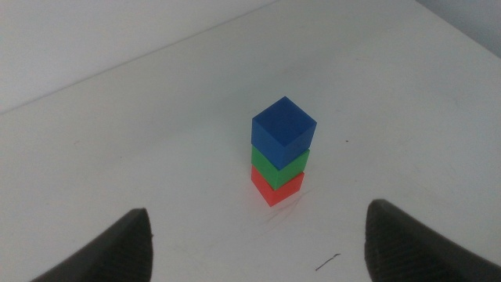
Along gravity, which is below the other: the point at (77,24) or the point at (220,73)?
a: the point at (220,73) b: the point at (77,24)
a: the point at (220,73)
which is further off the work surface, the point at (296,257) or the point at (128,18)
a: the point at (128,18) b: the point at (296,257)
a: the point at (128,18)
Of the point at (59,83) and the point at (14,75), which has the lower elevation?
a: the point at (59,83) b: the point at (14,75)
a: the point at (59,83)
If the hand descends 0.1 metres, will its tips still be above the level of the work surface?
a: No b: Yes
b: Yes
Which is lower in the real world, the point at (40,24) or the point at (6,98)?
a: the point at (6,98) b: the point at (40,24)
a: the point at (6,98)
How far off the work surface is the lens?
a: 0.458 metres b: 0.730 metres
a: 0.458 metres
